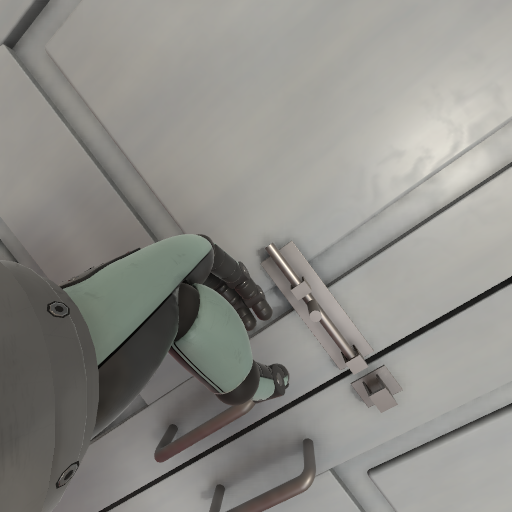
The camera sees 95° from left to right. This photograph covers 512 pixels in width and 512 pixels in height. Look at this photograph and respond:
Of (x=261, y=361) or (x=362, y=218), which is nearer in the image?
(x=362, y=218)

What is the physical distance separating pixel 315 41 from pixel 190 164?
16.0 cm

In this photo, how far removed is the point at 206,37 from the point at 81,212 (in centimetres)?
22.2

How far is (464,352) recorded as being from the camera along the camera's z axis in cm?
22.8

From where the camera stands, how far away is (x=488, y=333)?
0.731 ft

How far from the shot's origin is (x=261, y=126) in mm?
229

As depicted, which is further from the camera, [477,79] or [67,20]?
[67,20]

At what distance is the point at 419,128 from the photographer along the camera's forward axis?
211 mm

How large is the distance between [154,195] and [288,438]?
1.024ft

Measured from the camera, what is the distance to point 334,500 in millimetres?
271

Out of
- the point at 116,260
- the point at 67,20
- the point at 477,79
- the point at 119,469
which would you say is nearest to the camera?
the point at 116,260

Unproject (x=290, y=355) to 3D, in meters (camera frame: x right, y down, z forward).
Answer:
(0.037, 0.107, 0.253)

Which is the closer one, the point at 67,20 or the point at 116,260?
the point at 116,260

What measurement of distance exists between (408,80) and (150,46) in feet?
0.806

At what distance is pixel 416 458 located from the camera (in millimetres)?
254

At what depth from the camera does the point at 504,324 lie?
22.0 cm

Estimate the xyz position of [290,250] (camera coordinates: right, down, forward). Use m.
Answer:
(0.035, -0.006, 0.236)

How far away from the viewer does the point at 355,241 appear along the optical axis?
0.237 meters

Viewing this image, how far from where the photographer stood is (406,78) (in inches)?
8.14

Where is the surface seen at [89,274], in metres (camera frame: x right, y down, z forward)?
(-0.051, 0.006, 0.072)

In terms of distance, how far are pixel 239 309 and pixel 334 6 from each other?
0.276 metres

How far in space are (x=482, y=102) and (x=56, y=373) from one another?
31.8 centimetres

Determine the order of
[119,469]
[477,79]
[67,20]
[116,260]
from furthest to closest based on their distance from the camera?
[119,469]
[67,20]
[477,79]
[116,260]
